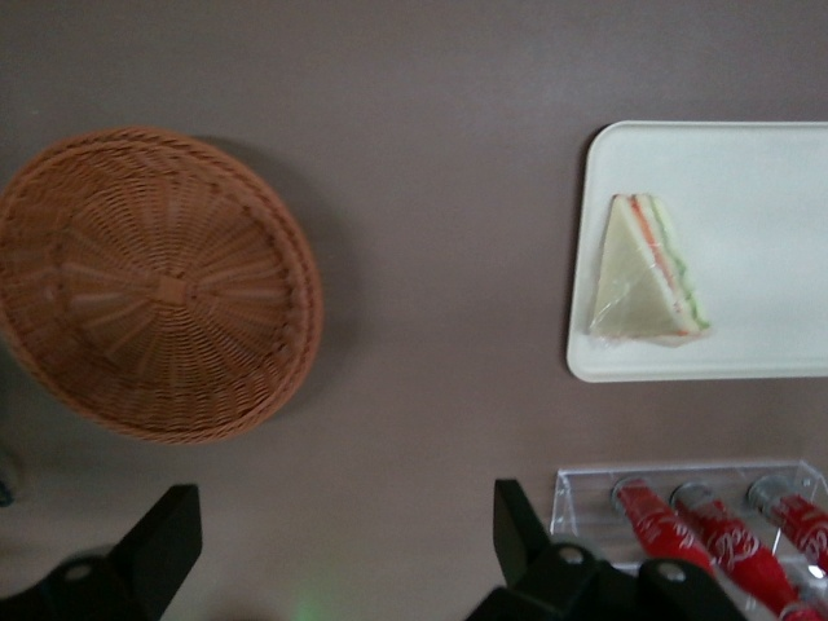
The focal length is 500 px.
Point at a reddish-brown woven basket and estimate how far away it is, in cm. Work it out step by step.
Pixel: (155, 286)
Edges: (161, 130), (161, 441)
Apparent size = 441 - 130 = 311 px
True size ≈ 29.0 cm
Distance = focal length * true size / apparent size = 500 * 29.0 / 311 = 46.6 cm
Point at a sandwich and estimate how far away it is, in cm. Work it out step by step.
Pixel: (642, 274)
Edges: (646, 339), (667, 216)
Apparent size = sqrt((667 - 646)^2 + (339 - 216)^2) = 125 px
True size ≈ 13.0 cm
Distance = focal length * true size / apparent size = 500 * 13.0 / 125 = 52.0 cm
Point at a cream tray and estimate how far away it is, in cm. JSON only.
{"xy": [762, 194], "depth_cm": 49.3}
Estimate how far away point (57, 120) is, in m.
0.44
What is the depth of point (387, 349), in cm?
53.0
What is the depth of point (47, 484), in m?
0.56
